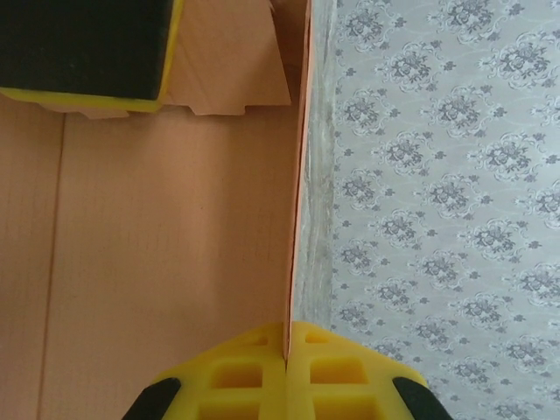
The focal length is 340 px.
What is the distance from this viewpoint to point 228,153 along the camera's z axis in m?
0.119

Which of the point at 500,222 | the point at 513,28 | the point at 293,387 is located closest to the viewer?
the point at 293,387

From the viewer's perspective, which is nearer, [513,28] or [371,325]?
[513,28]

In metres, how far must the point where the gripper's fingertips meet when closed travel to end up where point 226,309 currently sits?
0.036

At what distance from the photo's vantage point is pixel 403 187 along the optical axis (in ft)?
1.666

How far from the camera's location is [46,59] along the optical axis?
0.221 feet

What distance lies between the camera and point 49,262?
0.411 feet

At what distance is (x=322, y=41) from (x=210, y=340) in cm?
38.8

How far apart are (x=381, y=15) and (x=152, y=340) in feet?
1.600

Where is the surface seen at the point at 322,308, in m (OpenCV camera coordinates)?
(0.063, 0.151, 0.525)

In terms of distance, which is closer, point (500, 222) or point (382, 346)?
point (500, 222)

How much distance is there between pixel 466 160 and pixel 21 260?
0.497 m

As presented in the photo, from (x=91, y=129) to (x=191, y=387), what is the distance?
9.7 centimetres

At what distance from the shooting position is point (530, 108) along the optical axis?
42.1 cm

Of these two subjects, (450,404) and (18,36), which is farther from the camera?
(450,404)

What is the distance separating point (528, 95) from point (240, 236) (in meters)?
0.462

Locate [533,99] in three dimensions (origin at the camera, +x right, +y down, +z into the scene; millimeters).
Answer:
(311, -137, 417)

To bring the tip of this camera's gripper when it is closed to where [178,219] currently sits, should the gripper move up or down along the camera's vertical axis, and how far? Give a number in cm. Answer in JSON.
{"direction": "up", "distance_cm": 3.2}

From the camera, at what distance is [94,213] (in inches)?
4.85

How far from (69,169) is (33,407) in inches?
3.62

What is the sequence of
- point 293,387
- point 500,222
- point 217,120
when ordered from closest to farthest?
point 293,387 < point 217,120 < point 500,222

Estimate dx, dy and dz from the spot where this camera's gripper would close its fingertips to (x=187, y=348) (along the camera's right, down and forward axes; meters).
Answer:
(-0.035, 0.015, 0.031)

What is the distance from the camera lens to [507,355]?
0.519m

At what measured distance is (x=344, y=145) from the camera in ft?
1.721

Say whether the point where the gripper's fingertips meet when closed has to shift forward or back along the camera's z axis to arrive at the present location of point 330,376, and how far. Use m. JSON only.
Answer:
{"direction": "back", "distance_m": 0.020}

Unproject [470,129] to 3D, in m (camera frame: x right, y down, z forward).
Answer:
(0.252, -0.107, 0.453)

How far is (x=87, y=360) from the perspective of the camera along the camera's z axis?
0.419 feet
